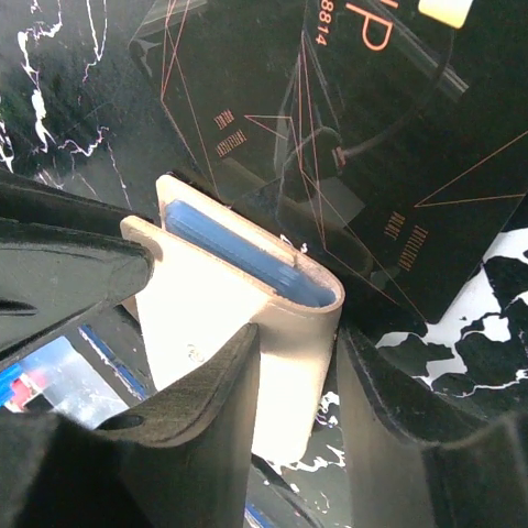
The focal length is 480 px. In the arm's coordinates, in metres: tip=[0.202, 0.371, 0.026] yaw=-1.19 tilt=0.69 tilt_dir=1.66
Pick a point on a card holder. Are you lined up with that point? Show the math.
Card holder: pixel (232, 279)
Going straight down, the gripper lands at: (297, 329)
Gap right in the image ~ -0.018 m
Gap up in the image ~ 0.016 m
Image right, in the arm's axes = (cos(yaw), sin(yaw)) = (cos(-1.19), sin(-1.19)) = (0.372, -0.928)
Image up, in the arm's axes = (-sin(yaw), cos(yaw)) = (0.928, 0.372)
Move = gap right * image right + gap up * image up = -0.018 * (0.372, -0.928) + 0.016 * (0.928, 0.372) = (0.008, 0.023) m
Target = tip + move = (0.202, 0.371) + (0.008, 0.023) = (0.210, 0.394) m
Distance to move = sqrt(0.008**2 + 0.023**2) = 0.024 m
Lined up (within 0.02 m)? 0.024 >= 0.02, so no
